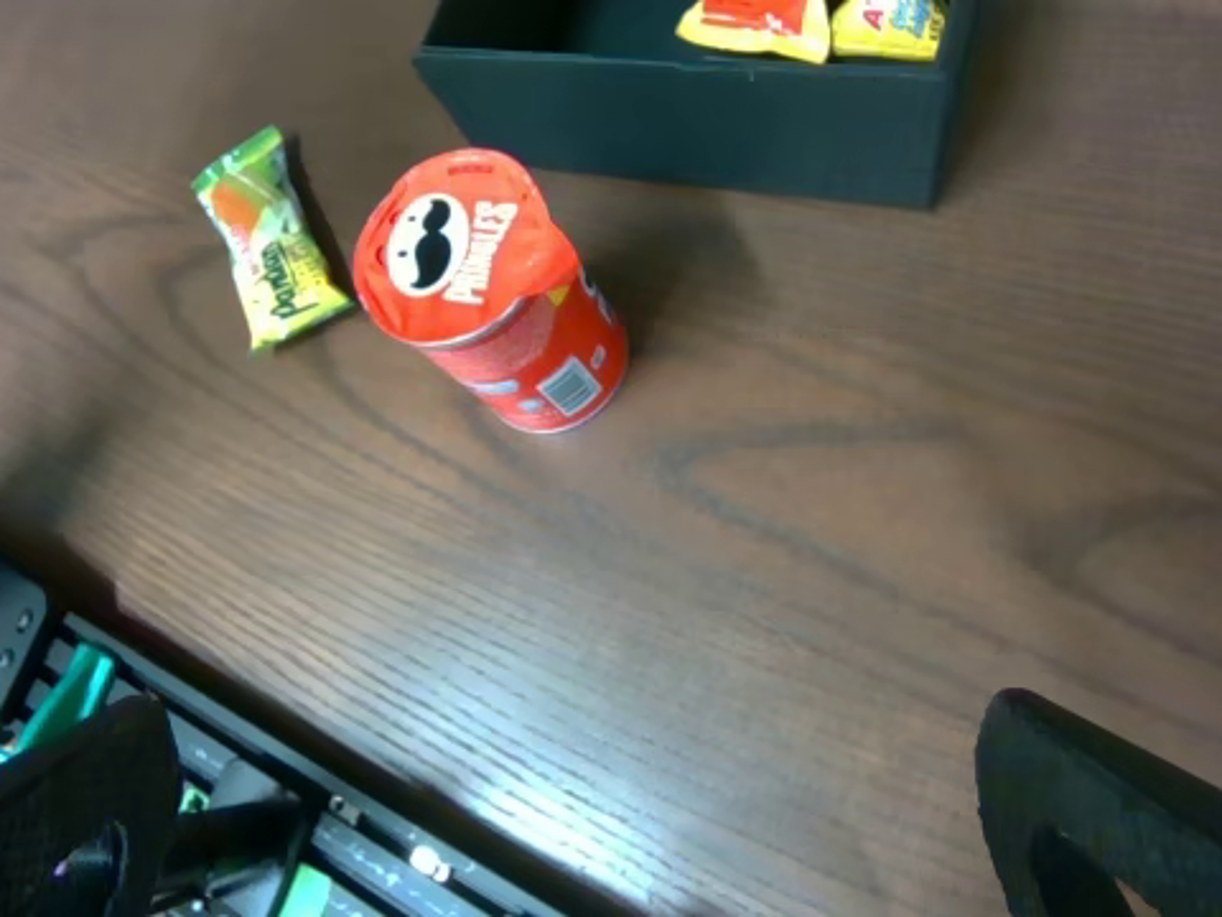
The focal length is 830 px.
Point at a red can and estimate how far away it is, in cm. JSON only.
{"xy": [479, 291], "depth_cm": 26.2}
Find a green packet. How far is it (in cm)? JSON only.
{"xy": [294, 301], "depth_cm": 39.4}
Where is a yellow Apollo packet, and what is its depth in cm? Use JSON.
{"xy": [874, 39], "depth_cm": 32.3}
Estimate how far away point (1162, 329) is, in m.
0.282
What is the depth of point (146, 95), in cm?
50.2
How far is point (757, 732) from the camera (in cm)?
29.1
